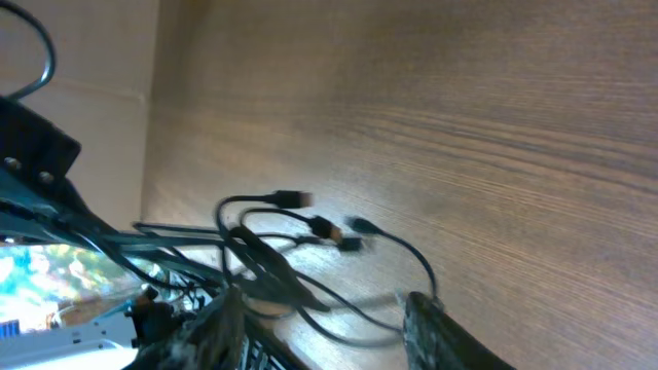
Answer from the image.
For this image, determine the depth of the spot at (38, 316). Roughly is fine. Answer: About 220 cm.
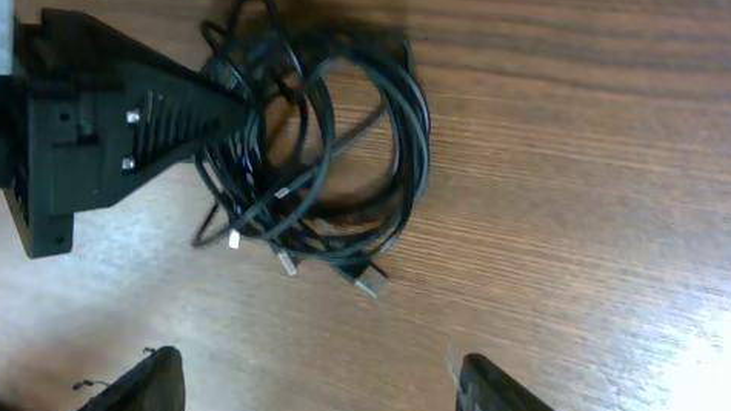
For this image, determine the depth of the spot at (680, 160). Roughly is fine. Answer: About 20 cm.
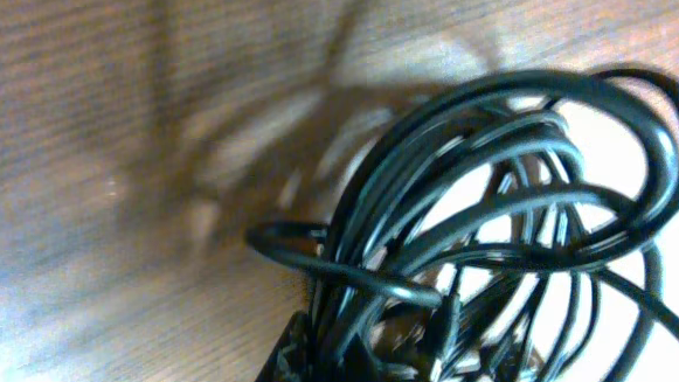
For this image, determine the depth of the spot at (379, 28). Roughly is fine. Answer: About 9 cm.
